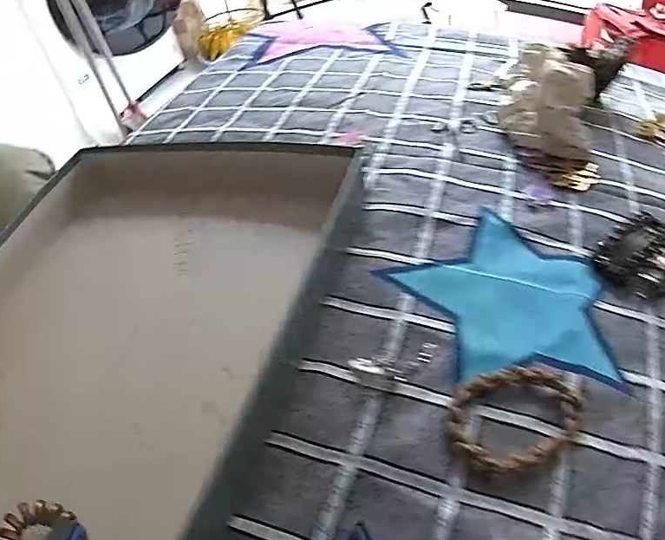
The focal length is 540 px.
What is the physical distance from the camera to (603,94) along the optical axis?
1.395 feet

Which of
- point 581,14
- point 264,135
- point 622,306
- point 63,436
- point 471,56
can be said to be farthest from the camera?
point 581,14

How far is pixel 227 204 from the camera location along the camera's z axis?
1.074 feet

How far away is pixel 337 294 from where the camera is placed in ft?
0.886

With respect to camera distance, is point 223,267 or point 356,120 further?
point 356,120

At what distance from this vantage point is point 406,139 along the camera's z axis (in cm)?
37.2

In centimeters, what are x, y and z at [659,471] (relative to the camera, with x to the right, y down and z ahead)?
(14.5, 7.2, 18.6)

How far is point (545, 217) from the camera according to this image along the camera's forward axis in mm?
302

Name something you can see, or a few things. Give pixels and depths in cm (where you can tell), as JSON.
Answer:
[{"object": "checked cloth", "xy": [621, 500], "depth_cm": 18.0}, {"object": "braided ring", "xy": [517, 418]}, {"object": "crumpled pouch", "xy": [551, 106], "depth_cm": 33.2}, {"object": "hair tie", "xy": [23, 521]}, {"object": "black clip", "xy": [651, 257], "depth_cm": 26.5}]

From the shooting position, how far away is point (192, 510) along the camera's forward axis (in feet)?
0.517

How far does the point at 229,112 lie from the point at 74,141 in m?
0.968

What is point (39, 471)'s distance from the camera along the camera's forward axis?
0.670 ft

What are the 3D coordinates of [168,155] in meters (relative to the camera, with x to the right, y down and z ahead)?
(-0.105, -0.080, 0.343)

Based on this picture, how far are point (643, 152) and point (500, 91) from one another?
12.8 centimetres

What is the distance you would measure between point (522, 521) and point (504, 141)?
26.6cm

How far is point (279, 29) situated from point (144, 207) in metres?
0.359

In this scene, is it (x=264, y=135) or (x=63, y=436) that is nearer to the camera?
(x=63, y=436)

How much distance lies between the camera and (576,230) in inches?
11.52
